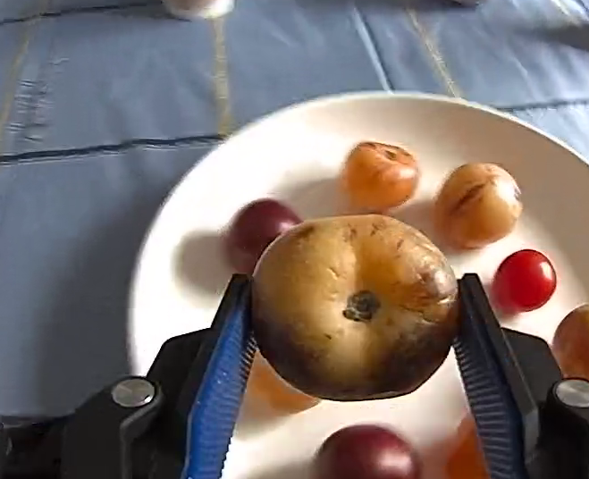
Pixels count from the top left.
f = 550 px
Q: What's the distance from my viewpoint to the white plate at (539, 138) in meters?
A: around 0.287 metres
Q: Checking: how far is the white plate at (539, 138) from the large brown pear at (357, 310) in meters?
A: around 0.231 metres
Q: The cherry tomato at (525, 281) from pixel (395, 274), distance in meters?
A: around 0.155 metres
